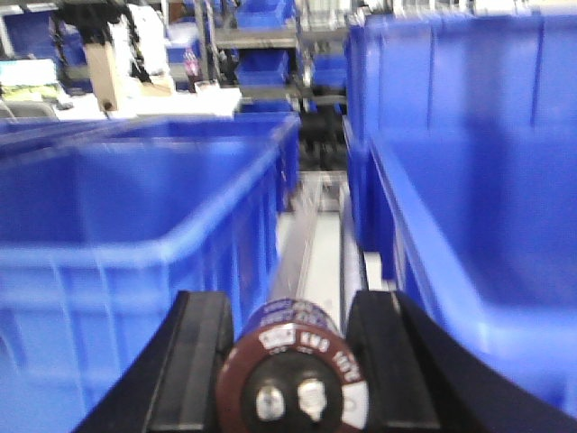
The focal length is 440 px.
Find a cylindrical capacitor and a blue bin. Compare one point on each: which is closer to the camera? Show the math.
Cylindrical capacitor: pixel (291, 378), depth ≈ 8.6 cm
Blue bin: pixel (481, 202), depth ≈ 58.8 cm
Compare the depths: 8.6 < 58.8
Closer: cylindrical capacitor
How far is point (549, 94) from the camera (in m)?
0.569
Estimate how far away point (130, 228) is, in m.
0.688
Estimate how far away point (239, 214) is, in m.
0.382
